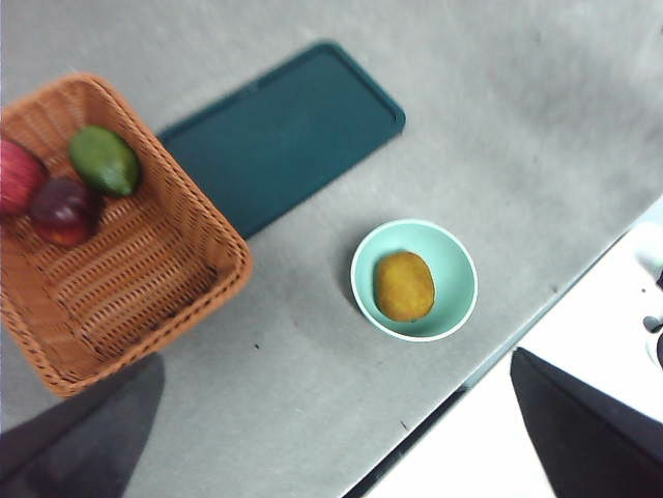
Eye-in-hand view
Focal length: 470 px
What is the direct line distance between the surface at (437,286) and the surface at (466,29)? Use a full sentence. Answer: Measured in 3D, the distance from the surface at (437,286) to the surface at (466,29) is 15.1 inches.
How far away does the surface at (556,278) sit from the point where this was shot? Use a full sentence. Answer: The distance between the lens and the surface at (556,278) is 20.4 inches.
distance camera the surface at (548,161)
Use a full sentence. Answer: By my estimate, the surface at (548,161) is 22.7 inches from the camera.
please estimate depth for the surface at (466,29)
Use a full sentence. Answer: Along the camera's viewing axis, the surface at (466,29) is 25.5 inches out.
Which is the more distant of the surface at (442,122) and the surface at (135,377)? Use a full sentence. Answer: Between the surface at (442,122) and the surface at (135,377), the more distant from the lens is the surface at (442,122).
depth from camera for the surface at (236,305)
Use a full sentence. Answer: The z-distance from the camera to the surface at (236,305) is 18.7 inches.
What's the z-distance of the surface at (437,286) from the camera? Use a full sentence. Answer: The surface at (437,286) has a depth from the camera of 19.0 inches.
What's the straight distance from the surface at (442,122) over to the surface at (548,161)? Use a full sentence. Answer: From the surface at (442,122) to the surface at (548,161) it is 5.4 inches.
